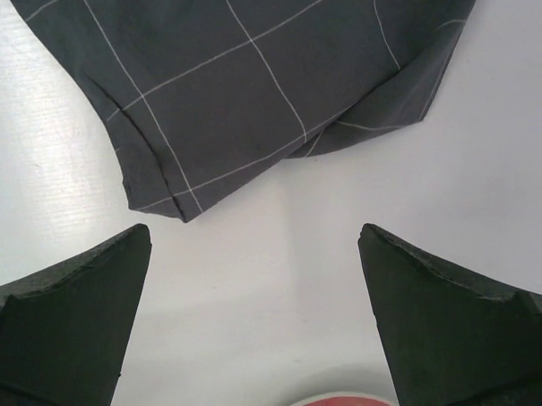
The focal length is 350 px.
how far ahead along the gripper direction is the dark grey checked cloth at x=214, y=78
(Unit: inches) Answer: 6.0 inches
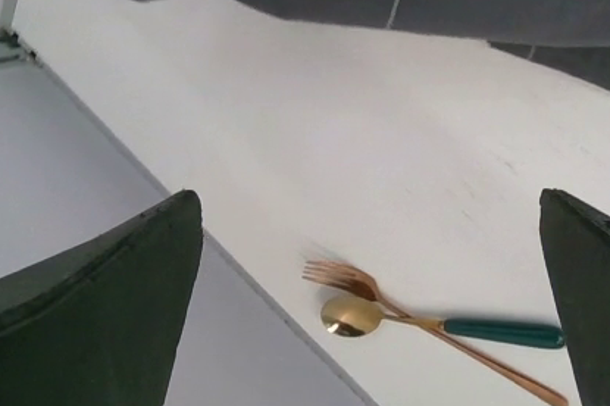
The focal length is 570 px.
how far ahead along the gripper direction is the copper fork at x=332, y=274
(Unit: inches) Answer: 5.0 inches
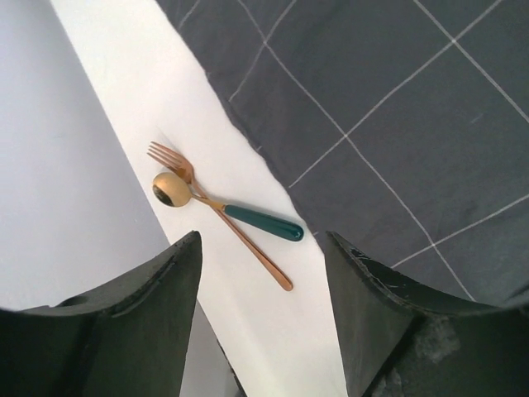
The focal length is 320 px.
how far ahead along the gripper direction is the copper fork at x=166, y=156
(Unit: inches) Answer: 7.5 inches
